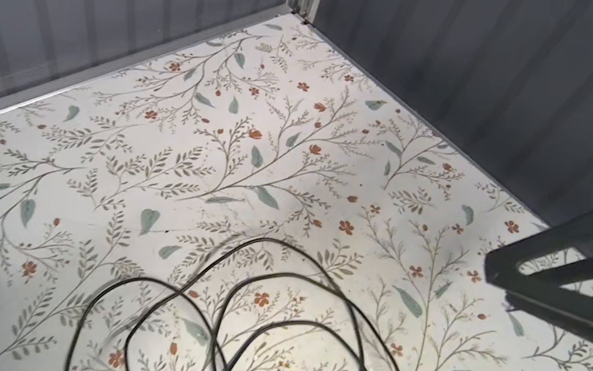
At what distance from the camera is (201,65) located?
0.566m

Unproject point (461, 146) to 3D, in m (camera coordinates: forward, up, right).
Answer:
(0.672, 0.048, 0.224)

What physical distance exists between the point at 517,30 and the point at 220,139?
366mm

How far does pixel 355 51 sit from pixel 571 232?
562 mm

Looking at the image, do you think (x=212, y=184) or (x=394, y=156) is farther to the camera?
(x=394, y=156)

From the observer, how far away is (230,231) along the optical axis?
42.6 cm

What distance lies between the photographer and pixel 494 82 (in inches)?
23.96

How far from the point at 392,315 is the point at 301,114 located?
25.8 cm

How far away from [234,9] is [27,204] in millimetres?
437

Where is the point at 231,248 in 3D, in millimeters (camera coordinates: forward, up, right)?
(414, -59, -67)

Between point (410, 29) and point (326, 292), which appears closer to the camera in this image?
point (326, 292)

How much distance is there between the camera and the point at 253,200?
45.7 centimetres

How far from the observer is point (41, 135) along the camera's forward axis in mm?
425

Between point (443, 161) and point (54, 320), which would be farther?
point (443, 161)

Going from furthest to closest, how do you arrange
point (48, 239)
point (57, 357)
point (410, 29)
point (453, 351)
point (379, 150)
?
1. point (410, 29)
2. point (379, 150)
3. point (453, 351)
4. point (48, 239)
5. point (57, 357)

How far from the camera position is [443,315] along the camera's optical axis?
439 mm

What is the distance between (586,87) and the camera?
546 mm

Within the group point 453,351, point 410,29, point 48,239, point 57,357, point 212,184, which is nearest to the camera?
point 57,357

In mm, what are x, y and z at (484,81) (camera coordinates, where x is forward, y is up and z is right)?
(618, 122, 230)

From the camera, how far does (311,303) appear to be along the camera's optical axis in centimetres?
40.4

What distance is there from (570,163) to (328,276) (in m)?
0.342

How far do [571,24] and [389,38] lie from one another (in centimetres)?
22.1

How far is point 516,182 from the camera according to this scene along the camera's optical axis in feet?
2.091
